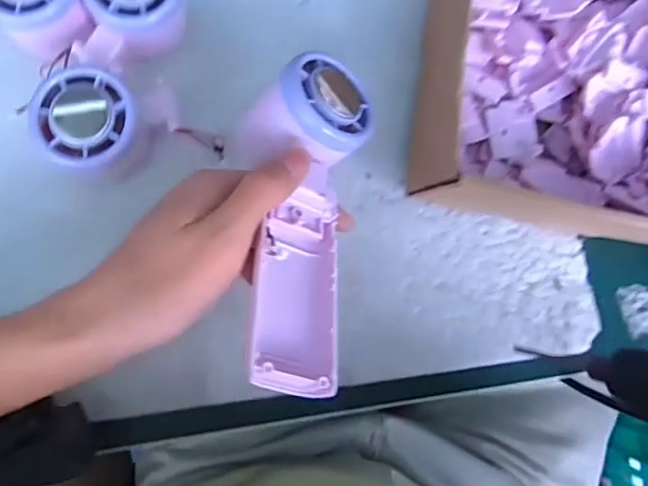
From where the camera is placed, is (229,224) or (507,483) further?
(507,483)

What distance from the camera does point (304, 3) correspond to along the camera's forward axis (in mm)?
359

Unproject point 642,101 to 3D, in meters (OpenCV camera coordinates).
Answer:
(0.178, -0.082, 0.334)

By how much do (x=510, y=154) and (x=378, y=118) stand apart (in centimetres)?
8.0

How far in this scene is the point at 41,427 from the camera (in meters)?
0.273

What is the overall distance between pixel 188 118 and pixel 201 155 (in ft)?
0.077

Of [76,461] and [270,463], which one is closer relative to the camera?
[76,461]

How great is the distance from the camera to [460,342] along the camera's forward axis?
1.169ft

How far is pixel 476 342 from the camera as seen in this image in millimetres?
357

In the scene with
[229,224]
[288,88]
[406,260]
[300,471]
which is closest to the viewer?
[229,224]

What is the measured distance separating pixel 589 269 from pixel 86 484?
0.465 meters

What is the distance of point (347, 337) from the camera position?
0.343 meters

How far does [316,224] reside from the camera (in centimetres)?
28.2

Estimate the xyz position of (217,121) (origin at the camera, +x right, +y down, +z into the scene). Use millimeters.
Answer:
(-66, -75, 335)

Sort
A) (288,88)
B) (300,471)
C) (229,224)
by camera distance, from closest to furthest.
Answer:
(229,224) < (288,88) < (300,471)

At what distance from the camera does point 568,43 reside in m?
0.333

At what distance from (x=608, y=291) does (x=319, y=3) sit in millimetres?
260

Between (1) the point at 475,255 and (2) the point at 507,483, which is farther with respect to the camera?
(2) the point at 507,483

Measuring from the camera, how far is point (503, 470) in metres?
0.514

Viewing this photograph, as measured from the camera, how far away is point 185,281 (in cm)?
23.1

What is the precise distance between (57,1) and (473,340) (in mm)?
305

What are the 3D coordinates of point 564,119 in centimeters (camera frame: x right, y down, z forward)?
(14.4, -7.7, 35.5)

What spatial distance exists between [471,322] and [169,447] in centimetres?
28.8
